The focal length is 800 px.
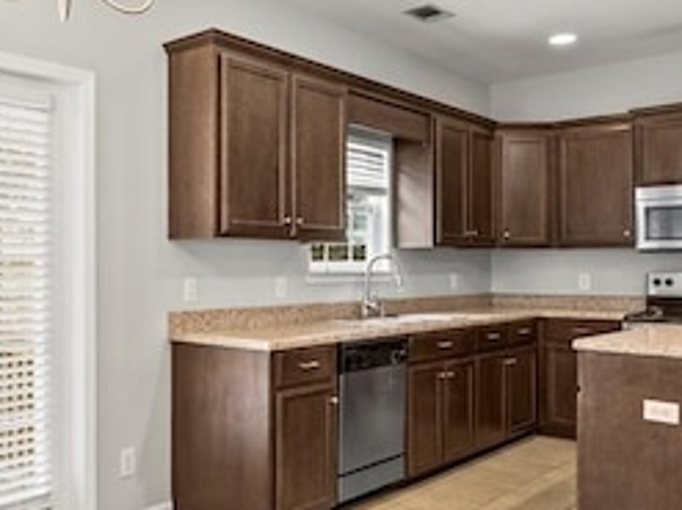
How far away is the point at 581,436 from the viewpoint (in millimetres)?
3666

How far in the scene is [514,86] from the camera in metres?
7.08

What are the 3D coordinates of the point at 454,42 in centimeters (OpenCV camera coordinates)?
(74, -146, 585)

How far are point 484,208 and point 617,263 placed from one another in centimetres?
111

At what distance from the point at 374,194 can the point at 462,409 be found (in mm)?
1581

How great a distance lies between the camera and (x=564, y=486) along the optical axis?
474 cm

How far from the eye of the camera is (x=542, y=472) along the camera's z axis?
504cm

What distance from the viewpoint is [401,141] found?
5.69 m

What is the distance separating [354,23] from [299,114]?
128 cm

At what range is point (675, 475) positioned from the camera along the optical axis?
344cm

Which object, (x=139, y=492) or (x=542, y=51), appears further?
(x=542, y=51)

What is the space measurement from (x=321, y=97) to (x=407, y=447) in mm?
1989

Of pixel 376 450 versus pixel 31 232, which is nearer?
pixel 31 232

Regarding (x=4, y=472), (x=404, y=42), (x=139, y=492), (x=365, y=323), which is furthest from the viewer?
(x=404, y=42)

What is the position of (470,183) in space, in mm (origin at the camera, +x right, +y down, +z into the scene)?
(907, -513, 6159)

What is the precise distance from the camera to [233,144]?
12.6ft

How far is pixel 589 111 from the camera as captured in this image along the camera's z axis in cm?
666

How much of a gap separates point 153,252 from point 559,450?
10.8 ft

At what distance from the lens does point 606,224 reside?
20.6 feet

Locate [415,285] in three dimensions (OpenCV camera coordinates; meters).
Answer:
(0.51, 0.24, 6.09)

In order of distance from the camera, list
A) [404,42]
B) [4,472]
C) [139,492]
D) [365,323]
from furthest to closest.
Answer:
[404,42]
[365,323]
[139,492]
[4,472]

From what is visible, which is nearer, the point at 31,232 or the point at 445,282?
the point at 31,232

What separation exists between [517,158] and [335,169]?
8.18 feet
